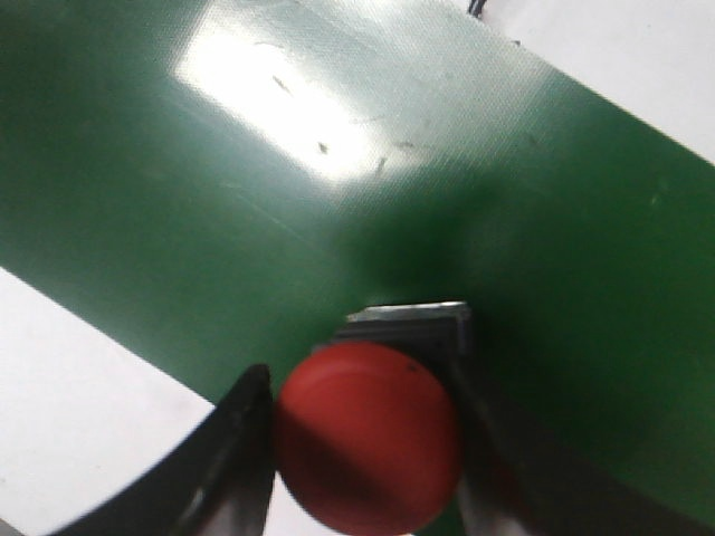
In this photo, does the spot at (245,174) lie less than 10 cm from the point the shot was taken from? no
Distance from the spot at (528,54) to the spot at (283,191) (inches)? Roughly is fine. 3 in
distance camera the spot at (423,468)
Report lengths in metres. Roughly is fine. 0.09 m
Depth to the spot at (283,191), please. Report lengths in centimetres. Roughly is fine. 18 cm
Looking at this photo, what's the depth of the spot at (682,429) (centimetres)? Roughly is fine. 17 cm
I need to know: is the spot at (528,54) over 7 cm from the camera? yes
